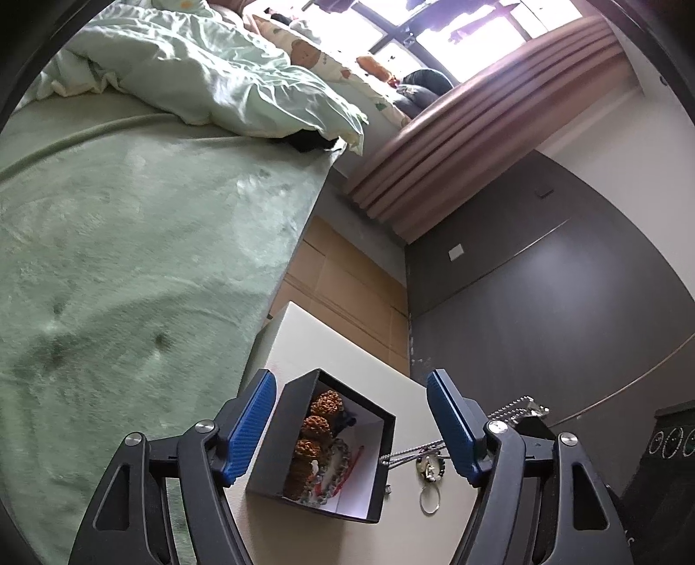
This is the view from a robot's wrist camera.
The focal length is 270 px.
estimated depth of the surface at (248, 112):
0.384 m
depth to the surface at (560, 418):
0.540 m
camera range to the surface at (518, 167):
1.220 m
Euclidean distance the surface at (560, 418) to the surface at (445, 324):
0.676 m
